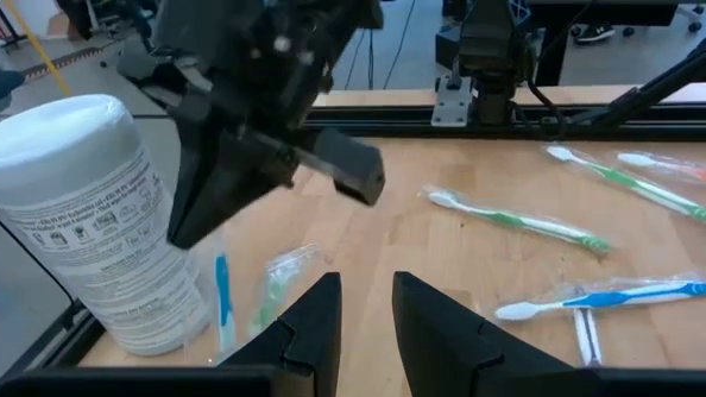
Which of the blue toothbrush at [673, 290] or the green toothbrush at [442, 196] does not have the other one to its right, from the camera's view? the blue toothbrush
If this image were projected onto a thin screen and watched from in front of the screen, would the green toothbrush at [442, 196] appear to the right or left of the blue toothbrush at [673, 290]? left
If you pan a magnifier downward starting at the photo's top edge, which of the blue toothbrush at [673, 290] or the green toothbrush at [442, 196] does it pass over first? the green toothbrush
